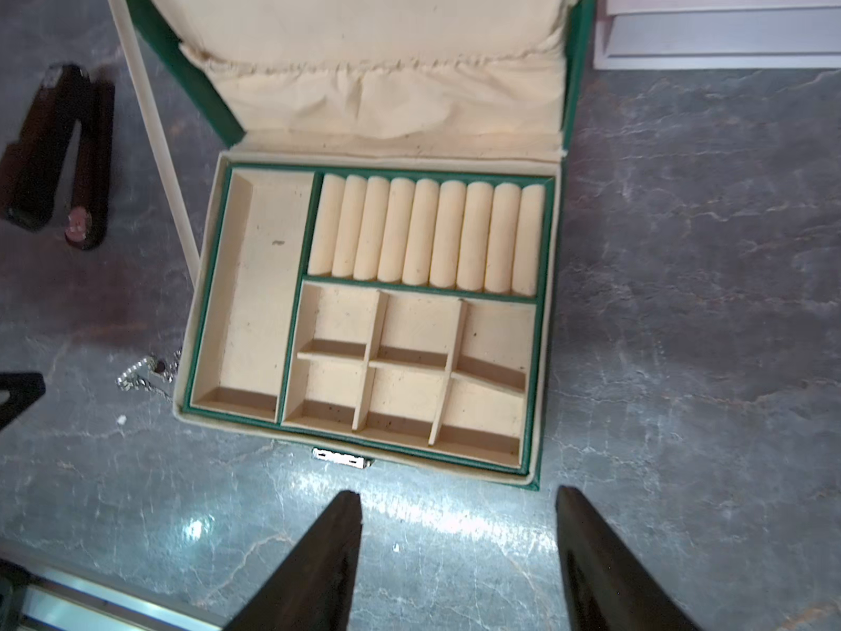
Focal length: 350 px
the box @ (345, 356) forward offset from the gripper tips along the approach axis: 12 cm
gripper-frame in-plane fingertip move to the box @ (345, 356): 7 cm left and 4 cm down
